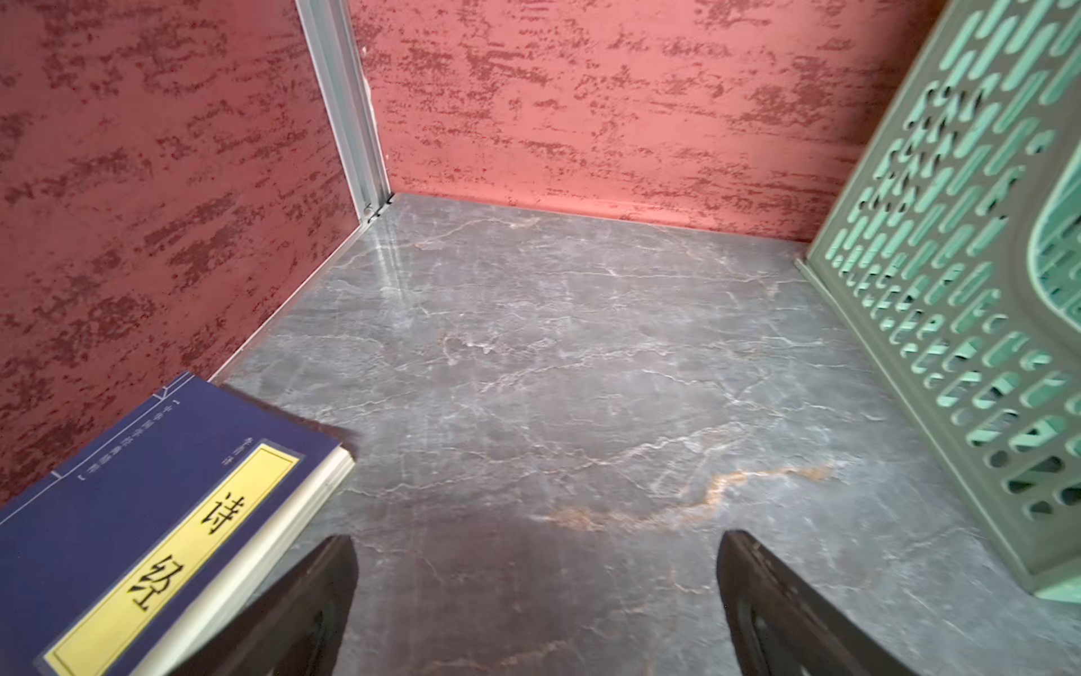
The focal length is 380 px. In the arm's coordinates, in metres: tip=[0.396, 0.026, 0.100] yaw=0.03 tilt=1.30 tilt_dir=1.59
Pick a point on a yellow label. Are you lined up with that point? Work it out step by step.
Yellow label: pixel (107, 630)
Going straight down, the gripper lands at: (527, 640)
Gap right in the image ≈ -0.161 m
Gap up in the image ≈ 0.000 m
Image right, in the arm's axes = (cos(yaw), sin(yaw)) = (cos(0.03), sin(0.03)) = (1.000, 0.030)
Image up, in the arm's axes = (-sin(yaw), cos(yaw)) = (-0.030, 1.000)
Move = gap right × image right + gap up × image up = -0.161 × (1.000, 0.030) + 0.000 × (-0.030, 1.000) = (-0.161, -0.005) m
Target = tip + move = (0.396, 0.026) + (-0.161, -0.005) = (0.235, 0.021) m
Distance to move = √((-0.161)² + (-0.005)²) = 0.161 m
Lined up (within 0.02 m)? 0.161 ≥ 0.02, so no
